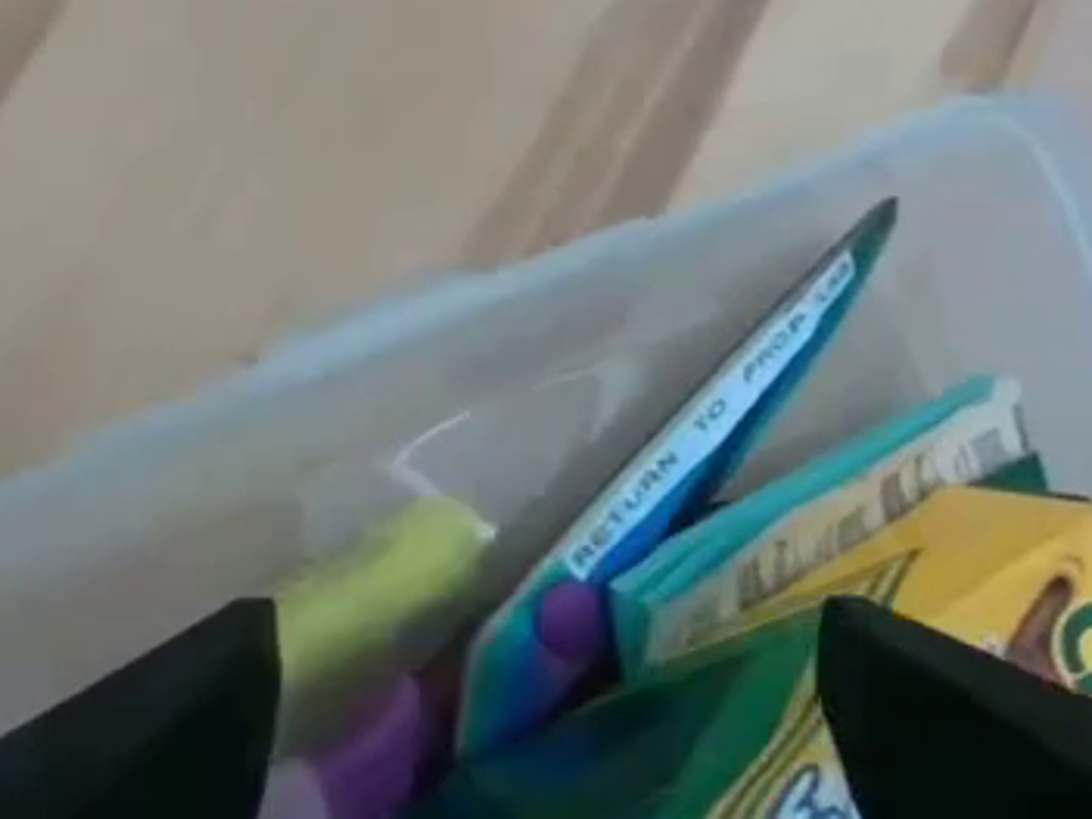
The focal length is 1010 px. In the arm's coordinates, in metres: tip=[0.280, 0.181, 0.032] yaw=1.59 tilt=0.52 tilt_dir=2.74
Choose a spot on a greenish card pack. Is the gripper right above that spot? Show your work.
Greenish card pack: pixel (816, 534)
Spot straight below the gripper: (495, 623)
Error right in the image ~ 0.044 m
Error up in the image ~ 0.012 m
Image right, in the arm's axes = (cos(yaw), sin(yaw)) = (cos(1.59), sin(1.59)) = (-0.019, 1.000)
Image up, in the arm's axes = (-sin(yaw), cos(yaw)) = (-1.000, -0.019)
Move = error right * image right + error up * image up = 0.044 * (-0.019, 1.000) + 0.012 * (-1.000, -0.019) = (-0.013, 0.044) m
New position = tip + move = (0.280, 0.181) + (-0.013, 0.044) = (0.267, 0.225) m
Length of the move = sqrt((-0.013)**2 + 0.044**2) = 0.046 m
Lined up (within 0.02 m)? 0.046 >= 0.02, so no
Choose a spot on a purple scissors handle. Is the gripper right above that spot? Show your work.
Purple scissors handle: pixel (353, 786)
Spot straight below the gripper: (495, 623)
Error right in the image ~ -0.018 m
Error up in the image ~ -0.019 m
Image right, in the arm's axes = (cos(yaw), sin(yaw)) = (cos(1.59), sin(1.59)) = (-0.019, 1.000)
Image up, in the arm's axes = (-sin(yaw), cos(yaw)) = (-1.000, -0.019)
Move = error right * image right + error up * image up = -0.018 * (-0.019, 1.000) + (-0.019) * (-1.000, -0.019) = (0.019, -0.018) m
New position = tip + move = (0.280, 0.181) + (0.019, -0.018) = (0.299, 0.163) m
Length of the move = sqrt(0.019**2 + (-0.018)**2) = 0.026 m
Lined up (within 0.02 m)? 0.026 >= 0.02, so no
